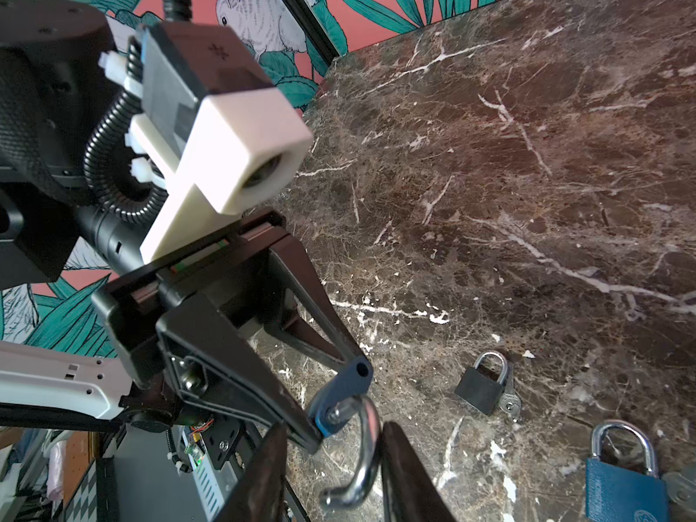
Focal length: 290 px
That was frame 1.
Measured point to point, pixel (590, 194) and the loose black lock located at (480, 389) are 7.8 inches apart.
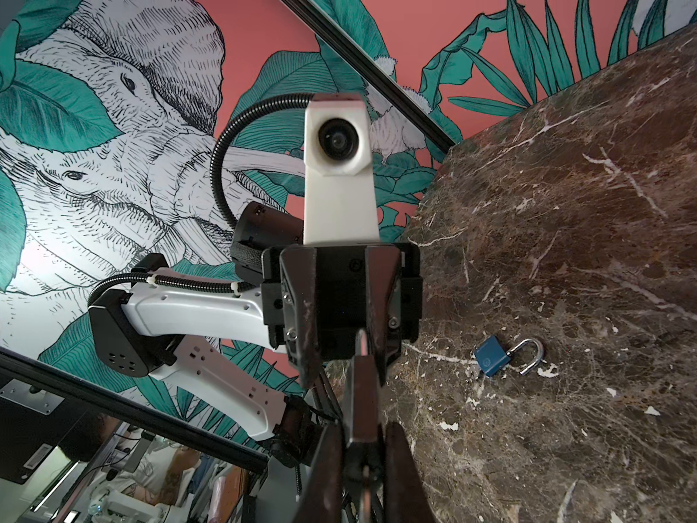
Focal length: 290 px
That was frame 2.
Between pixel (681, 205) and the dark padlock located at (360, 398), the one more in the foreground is the dark padlock located at (360, 398).
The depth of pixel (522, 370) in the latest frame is 12.2 inches.
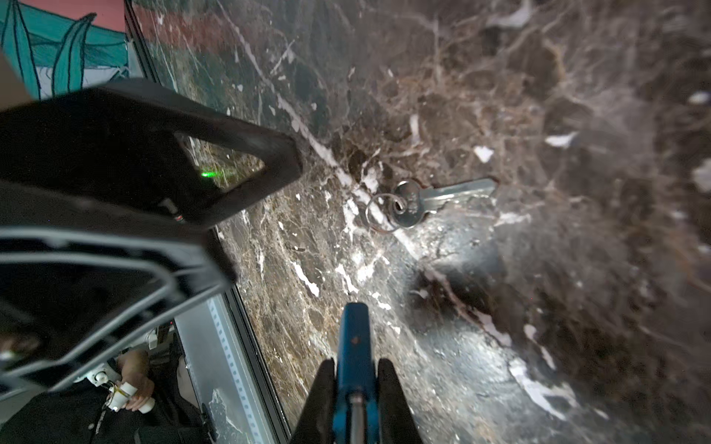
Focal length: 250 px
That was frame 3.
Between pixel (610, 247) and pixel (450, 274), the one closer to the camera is pixel (610, 247).
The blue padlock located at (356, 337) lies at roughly 3.5 inches from the camera.
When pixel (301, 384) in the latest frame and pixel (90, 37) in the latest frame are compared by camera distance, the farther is pixel (90, 37) in the latest frame.
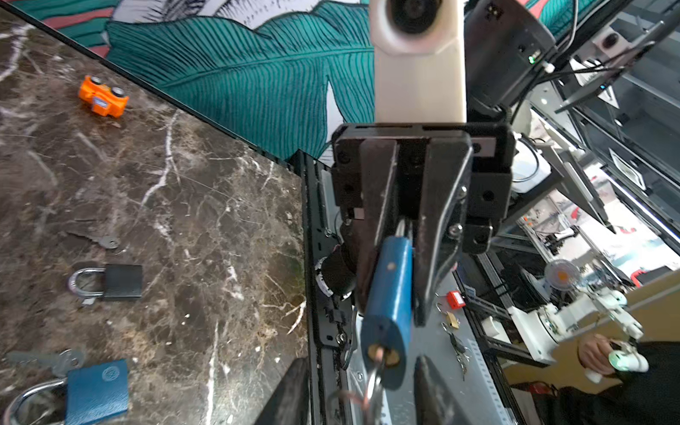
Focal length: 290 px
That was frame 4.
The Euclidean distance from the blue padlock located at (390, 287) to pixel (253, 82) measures 21.6 inches.
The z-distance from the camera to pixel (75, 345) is 9.6 inches.
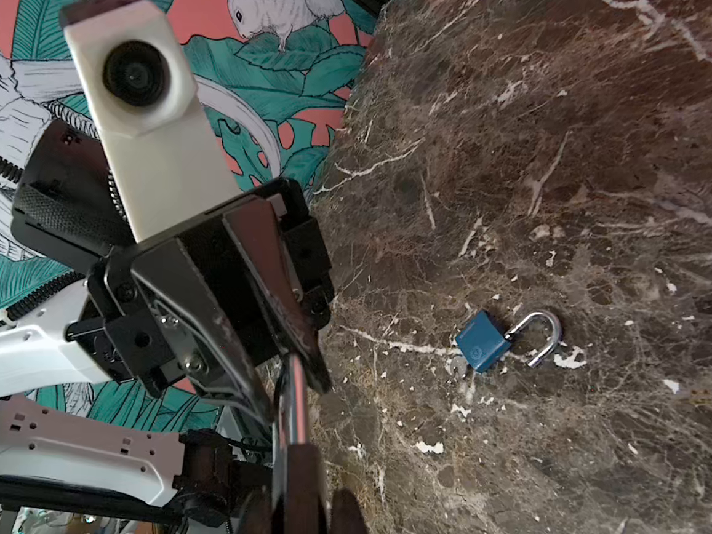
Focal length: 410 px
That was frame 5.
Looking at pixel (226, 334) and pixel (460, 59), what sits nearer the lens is pixel (226, 334).
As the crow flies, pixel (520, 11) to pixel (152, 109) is 18.2 inches.
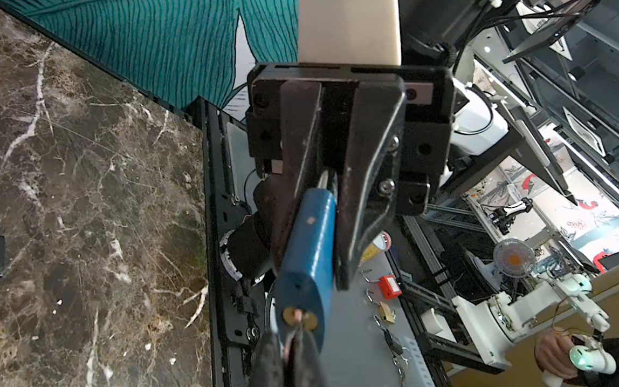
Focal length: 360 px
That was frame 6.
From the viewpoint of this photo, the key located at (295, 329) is 3.8 inches away.
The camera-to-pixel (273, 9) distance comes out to 22.0 inches.
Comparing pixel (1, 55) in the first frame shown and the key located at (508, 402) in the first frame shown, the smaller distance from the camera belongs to pixel (1, 55) in the first frame shown.
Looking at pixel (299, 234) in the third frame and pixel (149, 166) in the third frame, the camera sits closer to pixel (149, 166) in the third frame.
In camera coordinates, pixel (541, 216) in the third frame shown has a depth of 3.1 inches.
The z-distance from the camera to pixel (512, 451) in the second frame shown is 11.0 inches.
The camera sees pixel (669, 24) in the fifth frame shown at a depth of 13.4 inches.
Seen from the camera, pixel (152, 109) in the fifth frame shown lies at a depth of 5.3 inches.
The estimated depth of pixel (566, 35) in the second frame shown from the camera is 19.5 inches.
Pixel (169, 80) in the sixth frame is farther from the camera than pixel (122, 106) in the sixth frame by 5.3 inches.
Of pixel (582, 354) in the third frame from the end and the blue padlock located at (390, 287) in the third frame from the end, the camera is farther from pixel (582, 354) in the third frame from the end.
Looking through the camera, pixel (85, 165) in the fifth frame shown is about 8.0 inches away.
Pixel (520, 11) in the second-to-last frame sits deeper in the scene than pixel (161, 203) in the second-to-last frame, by 12.3 inches.
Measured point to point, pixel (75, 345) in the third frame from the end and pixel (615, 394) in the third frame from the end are 44.2 inches apart.
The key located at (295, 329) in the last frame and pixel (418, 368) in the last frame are 27.3 inches apart.
